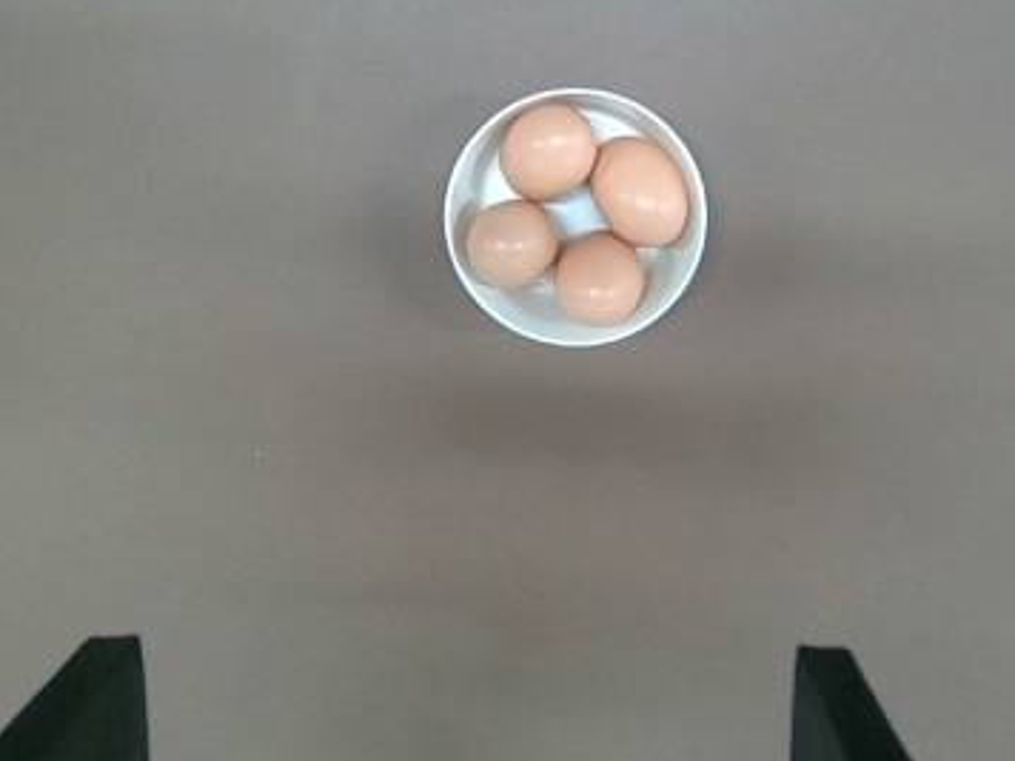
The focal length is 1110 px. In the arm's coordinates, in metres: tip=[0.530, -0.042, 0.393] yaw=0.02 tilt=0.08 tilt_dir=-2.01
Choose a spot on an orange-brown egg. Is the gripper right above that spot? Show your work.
Orange-brown egg: pixel (597, 269)
Spot straight below the gripper: (548, 252)
Error right in the picture ≈ 0.022 m
Error up in the picture ≈ -0.007 m
Picture right, in the arm's axes = (cos(yaw), sin(yaw)) = (cos(0.02), sin(0.02)) = (1.000, 0.020)
Picture up, in the arm's axes = (-sin(yaw), cos(yaw)) = (-0.020, 1.000)
Move = error right * picture right + error up * picture up = 0.022 * (1.000, 0.020) + (-0.007) * (-0.020, 1.000) = (0.022, -0.007) m
Goal = tip + move = (0.530, -0.042) + (0.022, -0.007) = (0.552, -0.049) m
Distance to move = sqrt(0.022^2 + (-0.007)^2) = 0.023 m
Lined up (within 0.02 m)? 0.023 >= 0.02, so no
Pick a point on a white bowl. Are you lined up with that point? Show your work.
White bowl: pixel (528, 312)
Spot straight below the gripper: (548, 252)
Error right in the picture ≈ -0.010 m
Error up in the picture ≈ -0.030 m
Picture right, in the arm's axes = (cos(yaw), sin(yaw)) = (cos(0.02), sin(0.02)) = (1.000, 0.020)
Picture up, in the arm's axes = (-sin(yaw), cos(yaw)) = (-0.020, 1.000)
Move = error right * picture right + error up * picture up = -0.010 * (1.000, 0.020) + (-0.030) * (-0.020, 1.000) = (-0.009, -0.030) m
Goal = tip + move = (0.530, -0.042) + (-0.009, -0.030) = (0.521, -0.072) m
Distance to move = sqrt((-0.009)^2 + (-0.030)^2) = 0.031 m
Lined up (within 0.02 m)? 0.031 >= 0.02, so no
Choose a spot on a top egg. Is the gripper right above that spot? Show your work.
Top egg: pixel (548, 149)
Spot straight below the gripper: (548, 252)
Error right in the picture ≈ 0.001 m
Error up in the picture ≈ 0.048 m
Picture right, in the arm's axes = (cos(yaw), sin(yaw)) = (cos(0.02), sin(0.02)) = (1.000, 0.020)
Picture up, in the arm's axes = (-sin(yaw), cos(yaw)) = (-0.020, 1.000)
Move = error right * picture right + error up * picture up = 0.001 * (1.000, 0.020) + 0.048 * (-0.020, 1.000) = (0.000, 0.048) m
Goal = tip + move = (0.530, -0.042) + (0.000, 0.048) = (0.530, 0.006) m
Distance to move = sqrt(0.000^2 + 0.048^2) = 0.048 m
Lined up (within 0.02 m)? 0.048 >= 0.02, so no
